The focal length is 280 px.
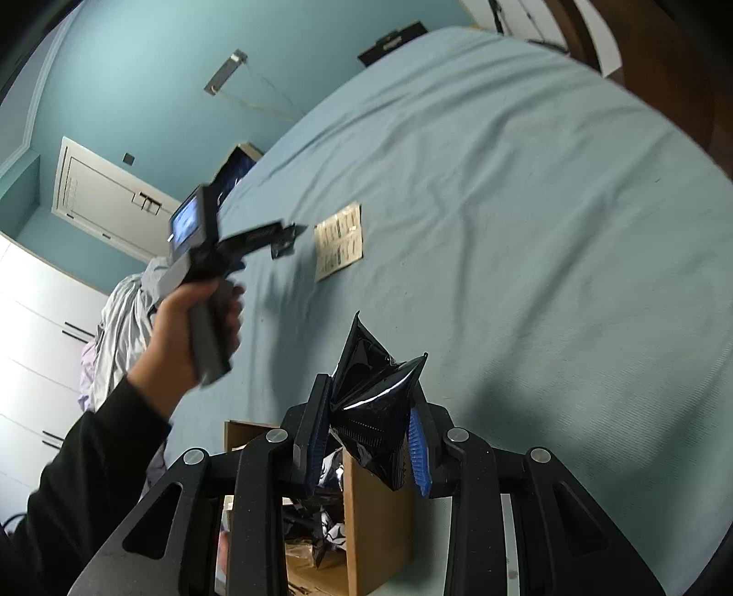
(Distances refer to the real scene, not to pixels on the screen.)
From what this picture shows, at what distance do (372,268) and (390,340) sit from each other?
0.293 feet

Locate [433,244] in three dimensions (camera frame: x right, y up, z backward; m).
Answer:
(0.066, 0.065, -0.266)

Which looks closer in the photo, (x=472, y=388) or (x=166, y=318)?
(x=472, y=388)

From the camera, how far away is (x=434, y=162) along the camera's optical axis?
0.996ft

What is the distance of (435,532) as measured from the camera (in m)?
0.167

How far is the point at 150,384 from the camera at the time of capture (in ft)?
0.667

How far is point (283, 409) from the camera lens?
0.321 metres

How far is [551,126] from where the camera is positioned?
21.0cm

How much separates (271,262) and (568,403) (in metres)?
0.464

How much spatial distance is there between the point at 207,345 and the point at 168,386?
0.193 ft

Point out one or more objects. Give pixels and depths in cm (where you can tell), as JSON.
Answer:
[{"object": "black snack packet", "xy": [374, 404], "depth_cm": 10.4}, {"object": "cardboard box", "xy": [376, 518], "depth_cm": 16.0}, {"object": "white panelled door", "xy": [106, 196]}, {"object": "pale printed paper sheet", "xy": [339, 241], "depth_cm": 36.1}]

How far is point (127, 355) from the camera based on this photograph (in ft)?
2.095

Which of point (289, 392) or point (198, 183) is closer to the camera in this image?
point (289, 392)

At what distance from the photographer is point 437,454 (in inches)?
2.78

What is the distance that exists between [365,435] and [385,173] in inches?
13.59

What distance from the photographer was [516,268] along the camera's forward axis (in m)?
0.202

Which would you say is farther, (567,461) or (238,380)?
(238,380)

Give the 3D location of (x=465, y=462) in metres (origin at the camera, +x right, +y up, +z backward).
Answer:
(0.026, -0.040, -0.064)
